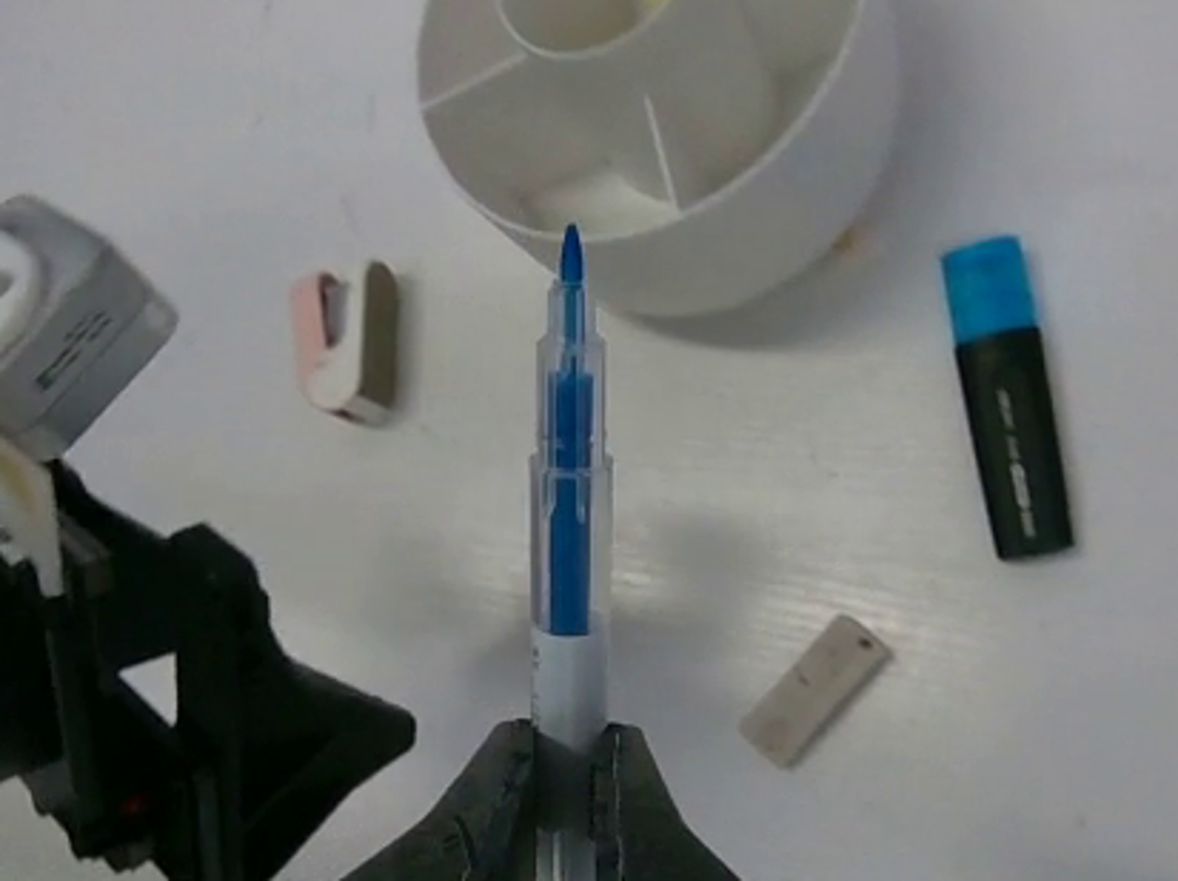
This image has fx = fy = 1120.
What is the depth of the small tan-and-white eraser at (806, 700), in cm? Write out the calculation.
Physical size ≈ 5.4 cm
Endpoints: (760, 751), (868, 634)
Apparent size = √((868 - 760)² + (751 - 634)²) = 159 px
Distance from the camera = focal length · physical size / apparent size = 1120 · 5.4 / 159 = 38.0 cm
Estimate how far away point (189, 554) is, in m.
0.24
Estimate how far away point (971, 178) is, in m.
0.38
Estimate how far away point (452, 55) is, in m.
0.37
